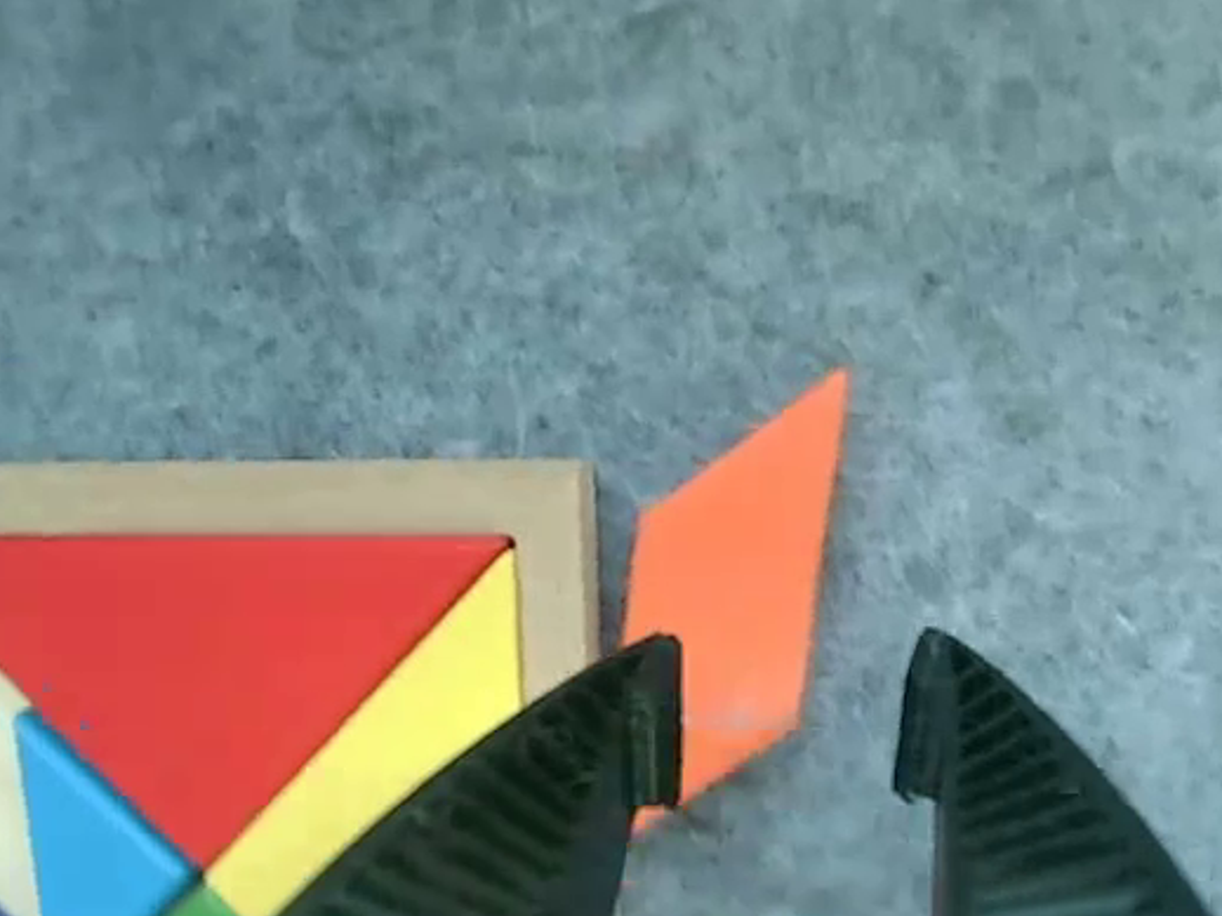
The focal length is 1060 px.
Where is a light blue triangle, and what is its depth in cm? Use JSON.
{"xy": [111, 877], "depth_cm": 15.7}
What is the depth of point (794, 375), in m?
0.15
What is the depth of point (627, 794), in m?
0.11
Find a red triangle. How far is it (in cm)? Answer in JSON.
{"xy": [194, 665], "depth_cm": 15.2}
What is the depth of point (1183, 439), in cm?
14.3
